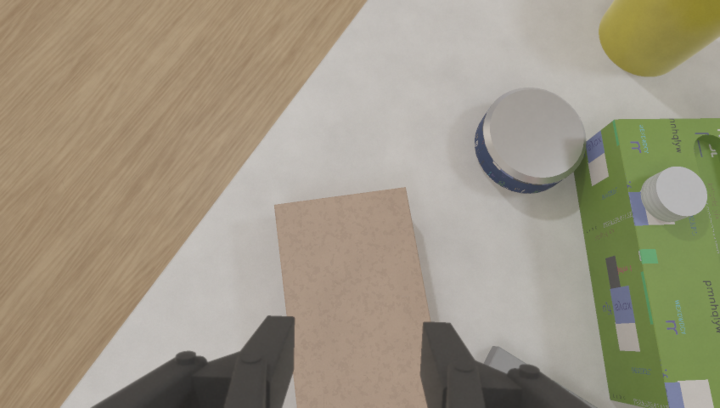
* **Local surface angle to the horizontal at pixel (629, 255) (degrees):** 90
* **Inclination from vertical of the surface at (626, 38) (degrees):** 3
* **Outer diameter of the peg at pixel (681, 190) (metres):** 0.035
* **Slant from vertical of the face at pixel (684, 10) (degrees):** 1
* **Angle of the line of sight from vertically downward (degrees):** 16
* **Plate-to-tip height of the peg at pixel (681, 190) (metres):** 0.017
